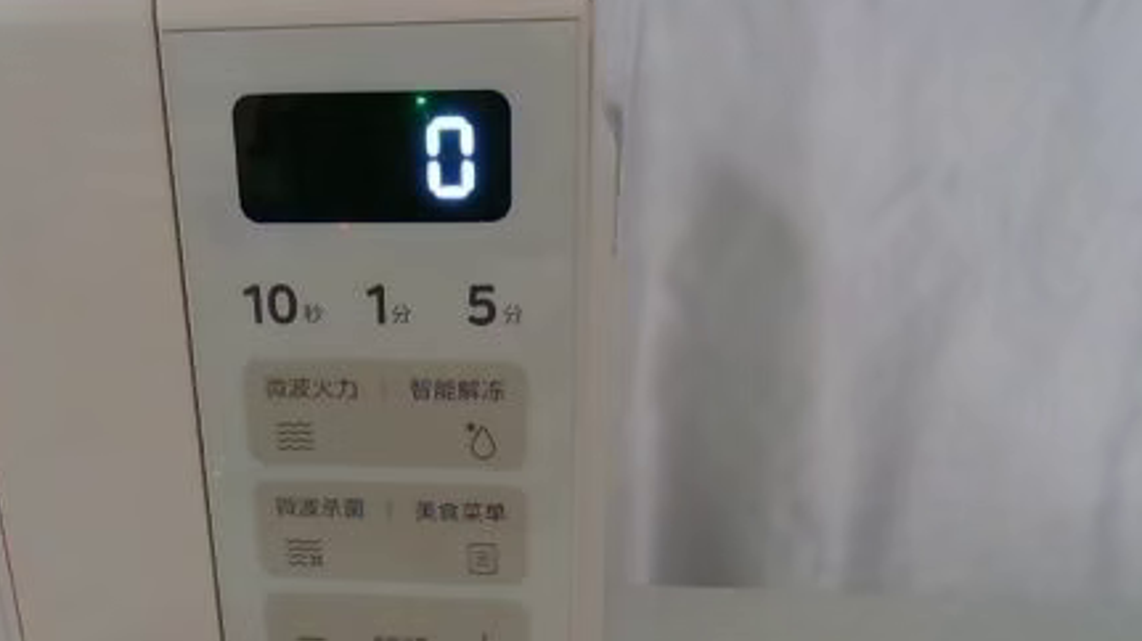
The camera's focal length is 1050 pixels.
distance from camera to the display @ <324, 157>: 19.8 cm
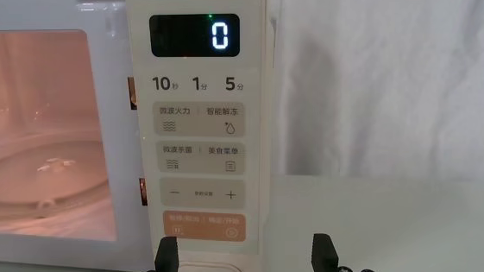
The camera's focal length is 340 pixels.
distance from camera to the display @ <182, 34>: 19.8 cm
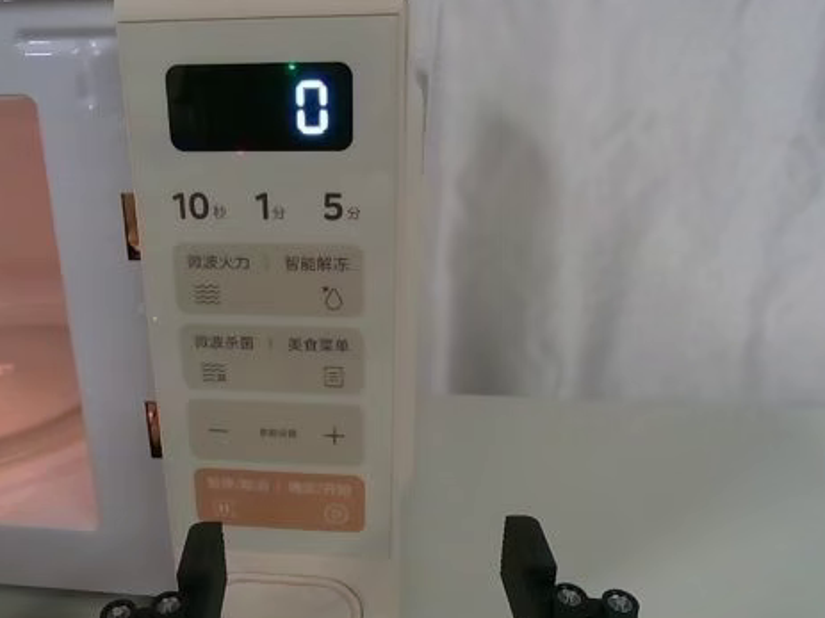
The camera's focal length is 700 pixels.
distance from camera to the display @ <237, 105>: 19.7 cm
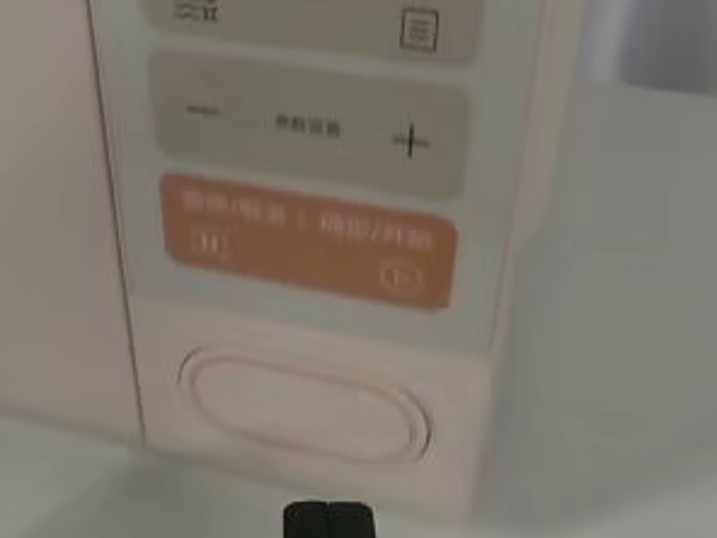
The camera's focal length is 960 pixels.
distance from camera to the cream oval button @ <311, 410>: 21.4 cm
